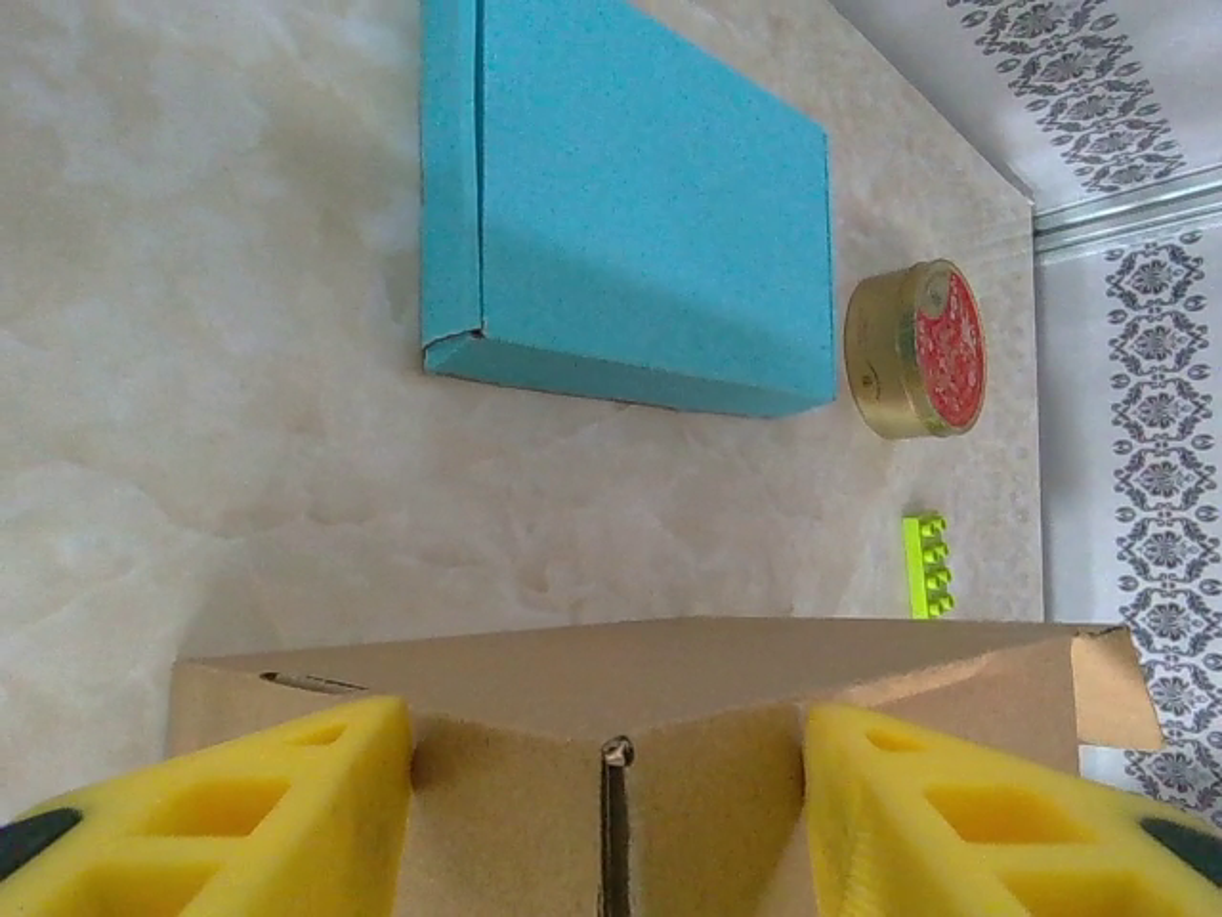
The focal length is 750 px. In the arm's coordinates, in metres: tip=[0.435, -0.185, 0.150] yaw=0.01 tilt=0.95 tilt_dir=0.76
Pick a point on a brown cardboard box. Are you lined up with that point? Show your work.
Brown cardboard box: pixel (524, 826)
Going straight down, the gripper lands at: (604, 739)
Error right in the picture ≈ -0.015 m
Error up in the picture ≈ -0.007 m
Picture right, in the arm's axes = (cos(yaw), sin(yaw)) = (cos(0.01), sin(0.01)) = (1.000, 0.010)
Picture up, in the arm's axes = (-sin(yaw), cos(yaw)) = (-0.010, 1.000)
Move = error right · picture right + error up · picture up = -0.015 · (1.000, 0.010) + (-0.007) · (-0.010, 1.000) = (-0.015, -0.007) m
Target = tip + move = (0.435, -0.185) + (-0.015, -0.007) = (0.420, -0.192) m
Length of the move = √((-0.015)² + (-0.007)²) = 0.017 m
Lined up (within 0.02 m)? 0.017 < 0.02, so yes
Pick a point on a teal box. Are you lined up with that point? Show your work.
Teal box: pixel (625, 234)
Going straight down, the gripper lands at: (604, 739)
Error right in the picture ≈ 0.107 m
Error up in the picture ≈ 0.131 m
Picture right, in the arm's axes = (cos(yaw), sin(yaw)) = (cos(0.01), sin(0.01)) = (1.000, 0.010)
Picture up, in the arm's axes = (-sin(yaw), cos(yaw)) = (-0.010, 1.000)
Move = error right · picture right + error up · picture up = 0.107 · (1.000, 0.010) + 0.131 · (-0.010, 1.000) = (0.106, 0.132) m
Target = tip + move = (0.435, -0.185) + (0.106, 0.132) = (0.541, -0.053) m
Length of the move = √(0.106² + 0.132²) = 0.169 m
Lined up (within 0.02 m)? 0.169 ≥ 0.02, so no
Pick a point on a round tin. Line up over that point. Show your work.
Round tin: pixel (913, 335)
Going straight down, the gripper lands at: (604, 739)
Error right in the picture ≈ 0.308 m
Error up in the picture ≈ 0.137 m
Picture right, in the arm's axes = (cos(yaw), sin(yaw)) = (cos(0.01), sin(0.01)) = (1.000, 0.010)
Picture up, in the arm's axes = (-sin(yaw), cos(yaw)) = (-0.010, 1.000)
Move = error right · picture right + error up · picture up = 0.308 · (1.000, 0.010) + 0.137 · (-0.010, 1.000) = (0.307, 0.140) m
Target = tip + move = (0.435, -0.185) + (0.307, 0.140) = (0.742, -0.045) m
Length of the move = √(0.307² + 0.140²) = 0.337 m
Already lined up (within 0.02 m)? 0.337 ≥ 0.02, so no
